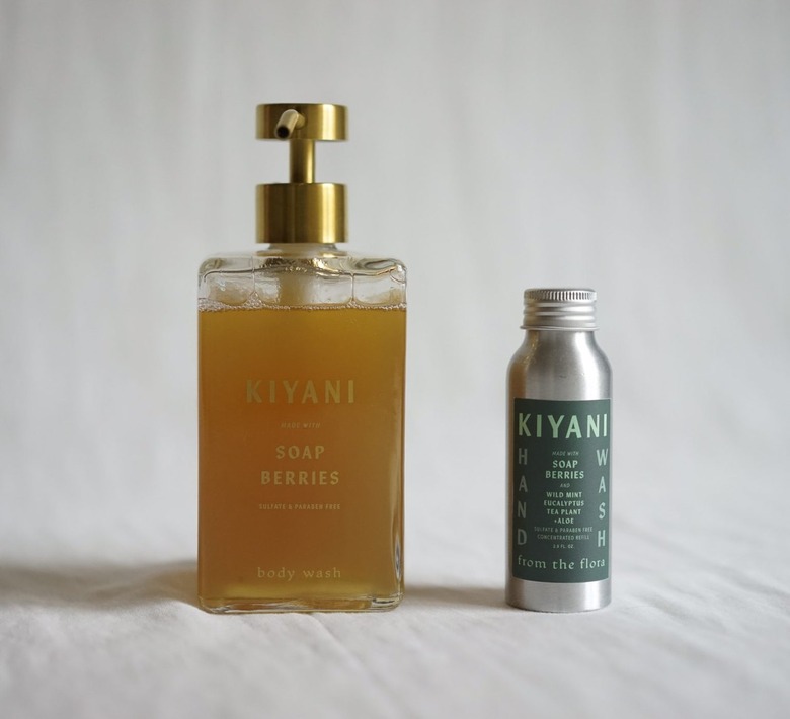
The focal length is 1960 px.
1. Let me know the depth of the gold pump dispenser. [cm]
69.5 centimetres or so.
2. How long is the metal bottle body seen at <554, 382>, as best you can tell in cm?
It measures roughly 10.1 centimetres.
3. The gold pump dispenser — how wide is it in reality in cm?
About 3.0 centimetres, judging by the image.
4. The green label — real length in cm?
Around 6.4 centimetres long.
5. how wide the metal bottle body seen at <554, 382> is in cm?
Maybe 3.9 centimetres.
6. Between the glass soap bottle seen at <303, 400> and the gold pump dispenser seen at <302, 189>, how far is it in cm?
Estimated: 7.5 centimetres.
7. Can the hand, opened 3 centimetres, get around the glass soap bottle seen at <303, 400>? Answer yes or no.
No.
